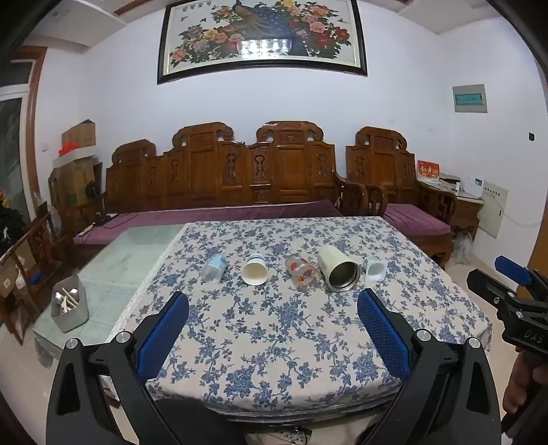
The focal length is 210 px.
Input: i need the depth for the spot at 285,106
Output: The depth is 145.9 cm.
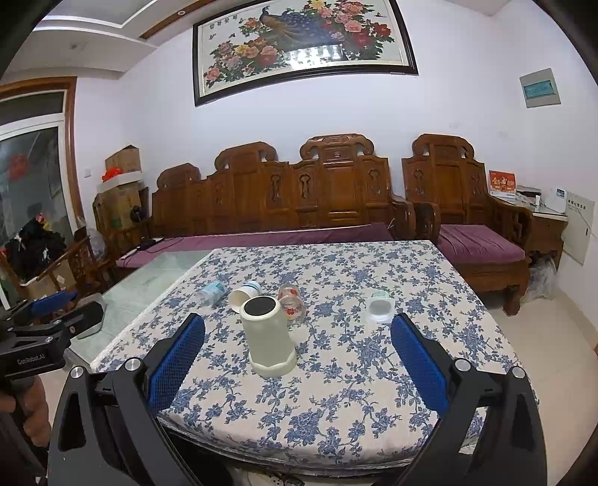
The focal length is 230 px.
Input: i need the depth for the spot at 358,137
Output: The depth is 142.5 cm.
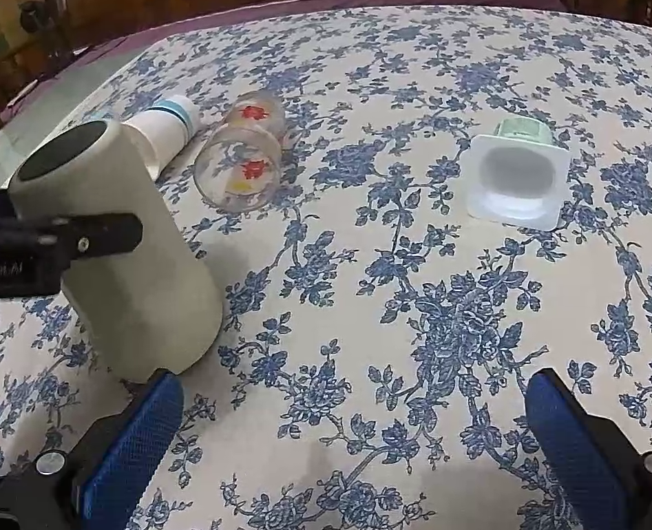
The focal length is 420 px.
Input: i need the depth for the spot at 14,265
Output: The depth is 10.9 cm.
